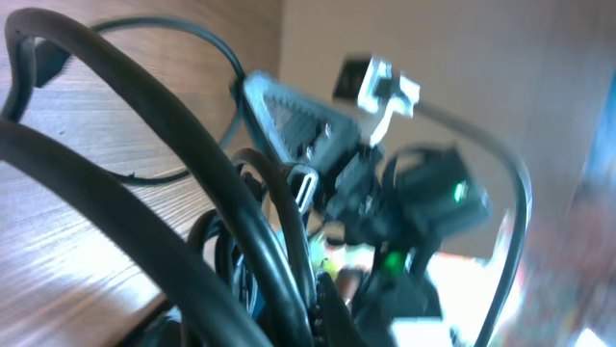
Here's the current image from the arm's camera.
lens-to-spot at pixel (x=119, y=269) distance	42.1 cm
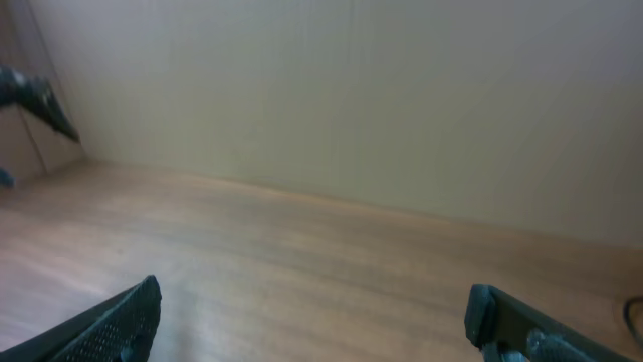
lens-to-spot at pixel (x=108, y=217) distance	66.6 cm
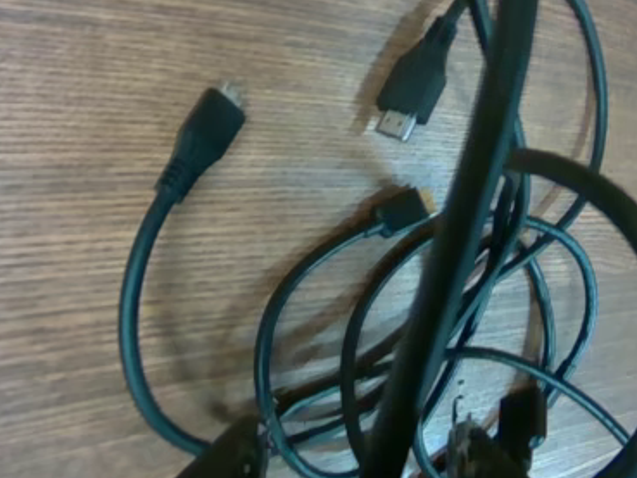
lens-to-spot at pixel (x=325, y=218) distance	21.7 cm
